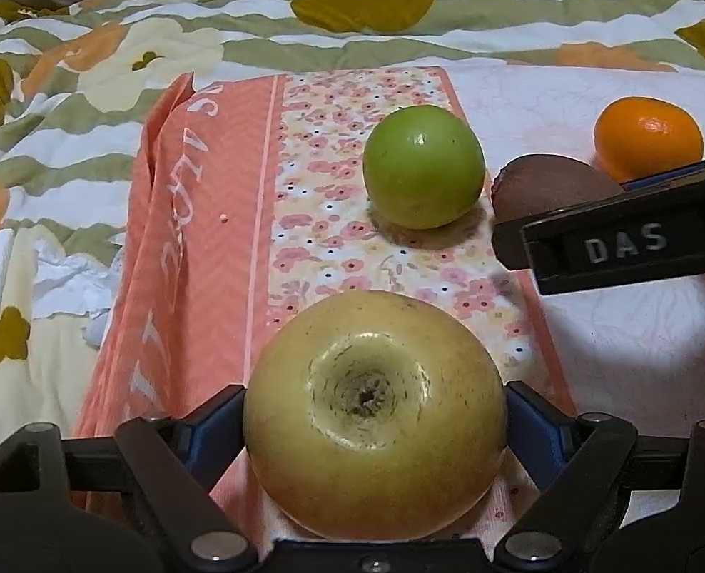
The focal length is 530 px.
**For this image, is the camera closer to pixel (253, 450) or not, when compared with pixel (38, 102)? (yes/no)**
yes

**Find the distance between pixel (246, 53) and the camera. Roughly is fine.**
745 mm

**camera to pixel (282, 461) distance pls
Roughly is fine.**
118 mm

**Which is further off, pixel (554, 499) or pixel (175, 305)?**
pixel (175, 305)

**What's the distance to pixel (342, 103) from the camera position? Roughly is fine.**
313 mm

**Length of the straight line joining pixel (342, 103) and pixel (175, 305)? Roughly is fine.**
170 mm

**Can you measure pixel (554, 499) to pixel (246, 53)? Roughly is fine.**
800 mm

